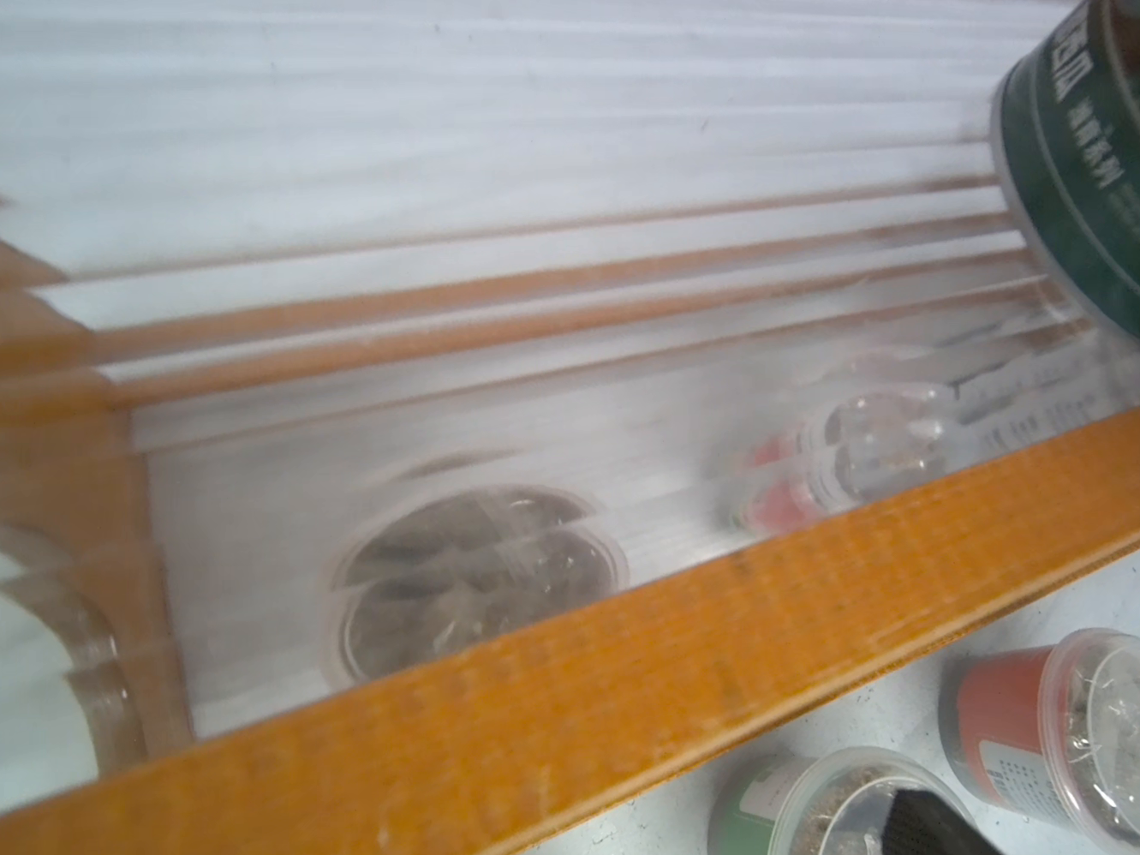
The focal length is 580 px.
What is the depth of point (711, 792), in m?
0.23
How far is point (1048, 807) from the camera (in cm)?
22.1
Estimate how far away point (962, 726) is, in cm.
25.6
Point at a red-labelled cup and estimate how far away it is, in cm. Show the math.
Position in the image: (1076, 724)
Endpoints: (1052, 821), (1128, 635)
Span in pixels = sqrt((1128 - 1052)^2 + (821 - 635)^2) = 201 px
True span: about 7.6 cm
Distance = focal length * true span / span in pixels = 580 * 7.6 / 201 = 21.9 cm
